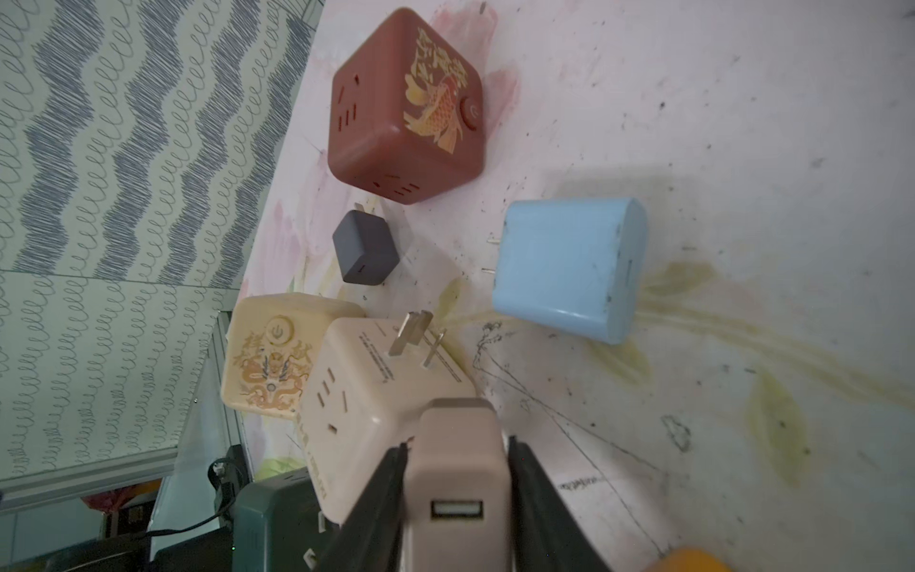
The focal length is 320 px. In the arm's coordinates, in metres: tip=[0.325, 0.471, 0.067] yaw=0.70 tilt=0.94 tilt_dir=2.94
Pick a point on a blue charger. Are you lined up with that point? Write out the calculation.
Blue charger: pixel (570, 267)
Where the gripper would land if lowered vertically: (532, 434)
Offset right in the picture: about 0.032 m
Offset up in the picture: about 0.055 m
Picture right, in the arm's axes = (cos(yaw), sin(yaw)) = (cos(0.70), sin(0.70)) = (0.765, 0.644)
Picture up, in the arm's axes = (-sin(yaw), cos(yaw)) = (-0.644, 0.765)
Move = offset right * picture right + offset up * picture up = 0.032 * (0.765, 0.644) + 0.055 * (-0.644, 0.765) = (-0.011, 0.063) m
New position = tip + move = (0.325, 0.471) + (-0.011, 0.063) = (0.314, 0.534) m
Length of the move = sqrt((-0.011)^2 + 0.063^2) = 0.064 m
Lined up (within 0.02 m)? 0.064 >= 0.02, so no
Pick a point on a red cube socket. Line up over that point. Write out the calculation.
Red cube socket: pixel (406, 108)
Where the gripper would land if lowered vertically: (532, 434)
Offset right in the picture: about -0.019 m
Offset up in the picture: about 0.118 m
Picture right, in the arm's axes = (cos(yaw), sin(yaw)) = (cos(0.70), sin(0.70)) = (0.765, 0.644)
Picture up, in the arm's axes = (-sin(yaw), cos(yaw)) = (-0.644, 0.765)
Move = offset right * picture right + offset up * picture up = -0.019 * (0.765, 0.644) + 0.118 * (-0.644, 0.765) = (-0.091, 0.078) m
New position = tip + move = (0.325, 0.471) + (-0.091, 0.078) = (0.234, 0.549) m
Length of the move = sqrt((-0.091)^2 + 0.078^2) = 0.120 m
Already lined up (within 0.02 m)? 0.120 >= 0.02, so no
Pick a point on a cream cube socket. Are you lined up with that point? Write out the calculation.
Cream cube socket: pixel (366, 396)
Where the gripper would land if lowered vertically: (532, 434)
Offset right in the picture: about -0.035 m
Offset up in the picture: about 0.015 m
Picture right, in the arm's axes = (cos(yaw), sin(yaw)) = (cos(0.70), sin(0.70)) = (0.765, 0.644)
Picture up, in the arm's axes = (-sin(yaw), cos(yaw)) = (-0.644, 0.765)
Move = offset right * picture right + offset up * picture up = -0.035 * (0.765, 0.644) + 0.015 * (-0.644, 0.765) = (-0.036, -0.011) m
New position = tip + move = (0.325, 0.471) + (-0.036, -0.011) = (0.289, 0.460) m
Length of the move = sqrt((-0.036)^2 + (-0.011)^2) = 0.038 m
Lined up (within 0.02 m)? 0.038 >= 0.02, so no
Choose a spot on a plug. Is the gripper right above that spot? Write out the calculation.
Plug: pixel (458, 471)
Where the gripper would land if lowered vertically: (532, 434)
Offset right in the picture: about 0.012 m (as if seen from straight overhead; perspective puts the point's pixel left of the landing spot)
Offset up in the picture: about 0.003 m
Picture right, in the arm's axes = (cos(yaw), sin(yaw)) = (cos(0.70), sin(0.70)) = (0.765, 0.644)
Picture up, in the arm's axes = (-sin(yaw), cos(yaw)) = (-0.644, 0.765)
Move = offset right * picture right + offset up * picture up = 0.012 * (0.765, 0.644) + 0.003 * (-0.644, 0.765) = (0.007, 0.010) m
New position = tip + move = (0.325, 0.471) + (0.007, 0.010) = (0.332, 0.481) m
Length of the move = sqrt(0.007^2 + 0.010^2) = 0.012 m
Lined up (within 0.02 m)? 0.012 < 0.02, so yes
